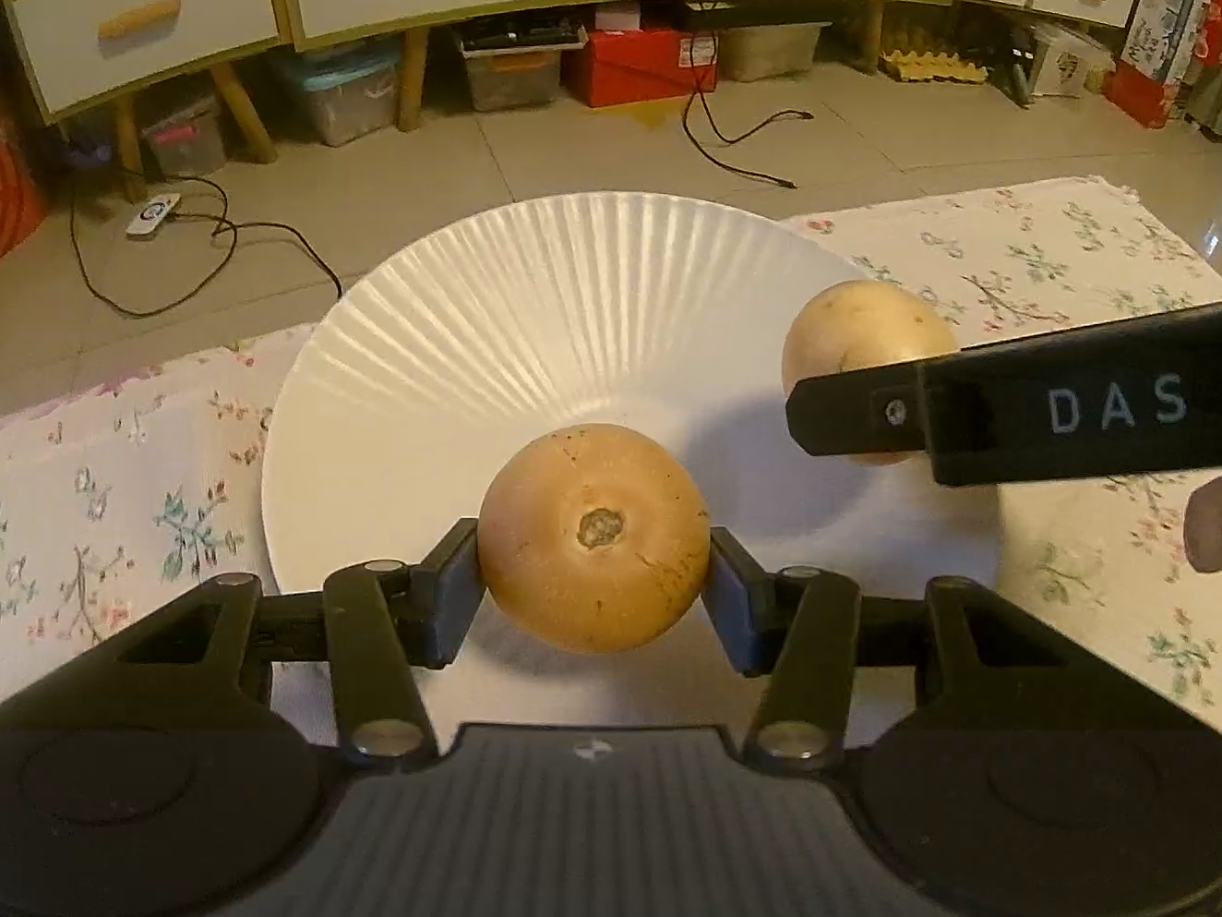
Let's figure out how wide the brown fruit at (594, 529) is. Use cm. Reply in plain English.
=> Looks like 4.6 centimeters.
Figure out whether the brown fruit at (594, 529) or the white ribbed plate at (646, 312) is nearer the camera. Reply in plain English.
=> The brown fruit is in front.
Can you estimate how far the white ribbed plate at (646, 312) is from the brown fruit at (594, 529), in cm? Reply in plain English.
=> 13.0 centimeters
